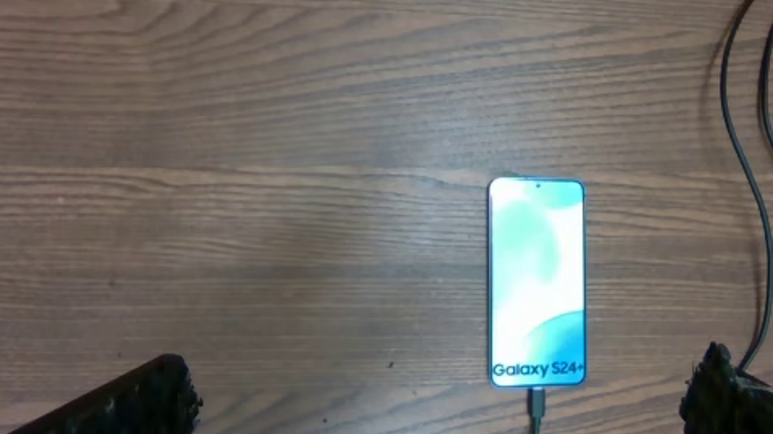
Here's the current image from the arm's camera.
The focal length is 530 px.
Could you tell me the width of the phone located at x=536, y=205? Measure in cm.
~7.4cm
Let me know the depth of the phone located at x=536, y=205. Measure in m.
~0.401m
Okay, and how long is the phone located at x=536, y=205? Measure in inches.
~6.2in
